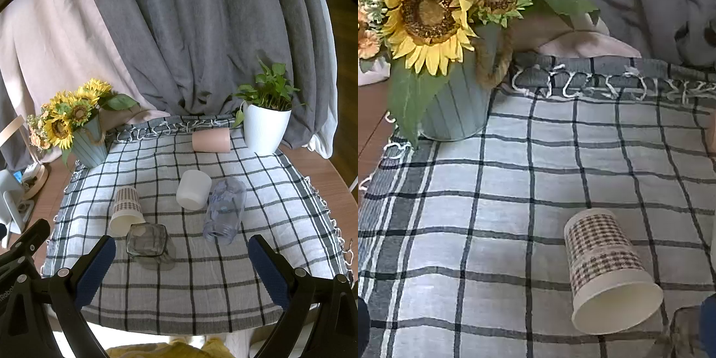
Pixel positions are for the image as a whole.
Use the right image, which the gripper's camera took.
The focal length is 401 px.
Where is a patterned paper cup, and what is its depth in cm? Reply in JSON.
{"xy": [607, 271], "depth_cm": 29.2}
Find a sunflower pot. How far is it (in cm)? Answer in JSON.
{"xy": [448, 105], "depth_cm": 46.5}
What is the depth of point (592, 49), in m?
0.614
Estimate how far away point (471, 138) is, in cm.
51.7
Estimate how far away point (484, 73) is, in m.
0.444
